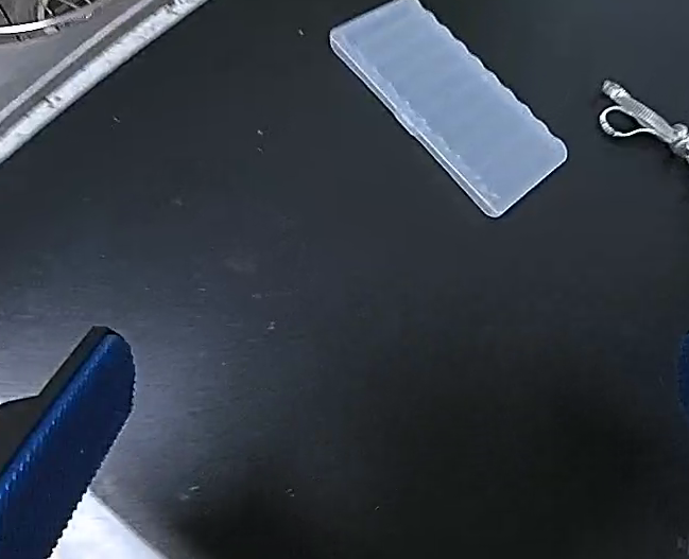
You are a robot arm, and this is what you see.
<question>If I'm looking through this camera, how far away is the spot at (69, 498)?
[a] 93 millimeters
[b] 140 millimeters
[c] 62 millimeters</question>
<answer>a</answer>
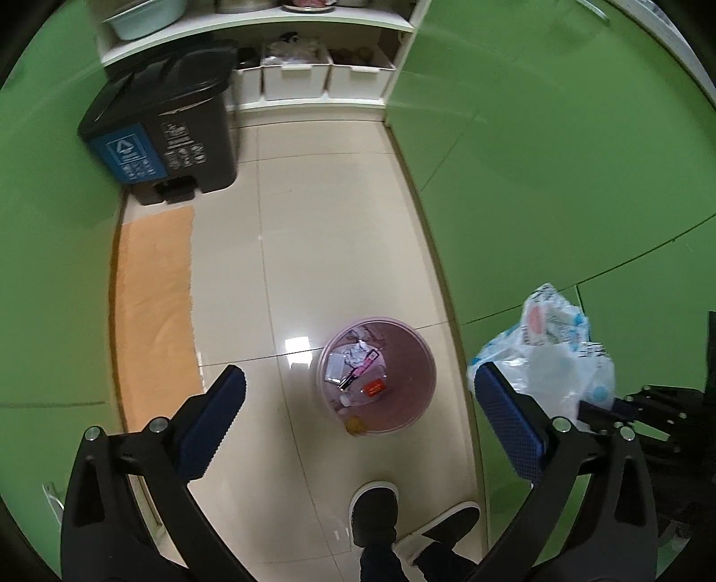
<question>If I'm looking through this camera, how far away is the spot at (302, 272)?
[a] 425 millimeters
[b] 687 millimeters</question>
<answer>b</answer>
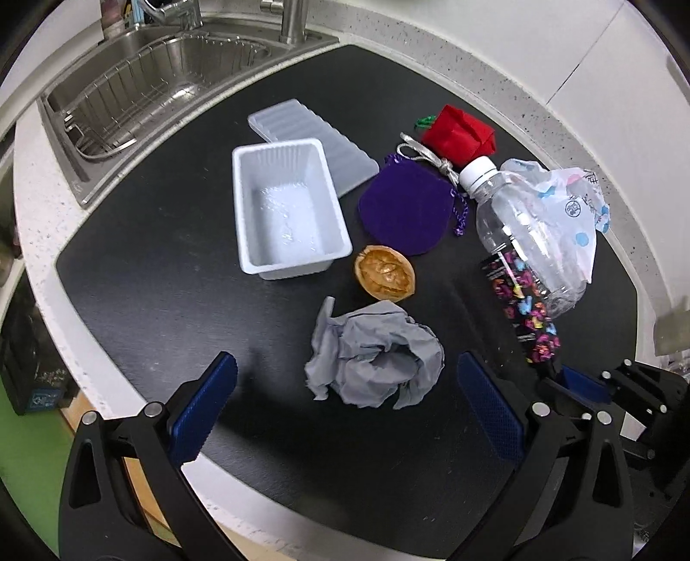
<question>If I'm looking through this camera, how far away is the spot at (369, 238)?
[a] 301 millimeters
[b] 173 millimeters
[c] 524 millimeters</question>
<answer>b</answer>
